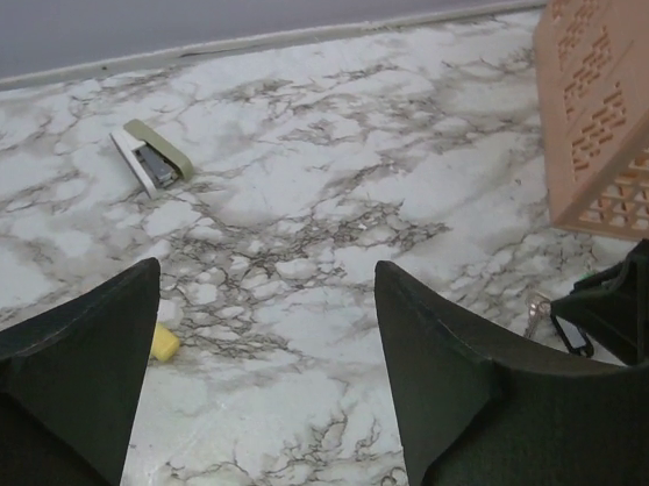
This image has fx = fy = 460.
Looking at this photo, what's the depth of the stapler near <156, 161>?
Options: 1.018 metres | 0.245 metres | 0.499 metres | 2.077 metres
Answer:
0.499 metres
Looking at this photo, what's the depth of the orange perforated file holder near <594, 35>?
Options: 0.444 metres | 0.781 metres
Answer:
0.444 metres
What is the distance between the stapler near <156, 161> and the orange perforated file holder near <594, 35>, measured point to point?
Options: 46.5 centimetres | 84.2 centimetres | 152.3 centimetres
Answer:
46.5 centimetres
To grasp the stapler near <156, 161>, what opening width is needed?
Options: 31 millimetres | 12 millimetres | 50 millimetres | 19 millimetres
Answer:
50 millimetres
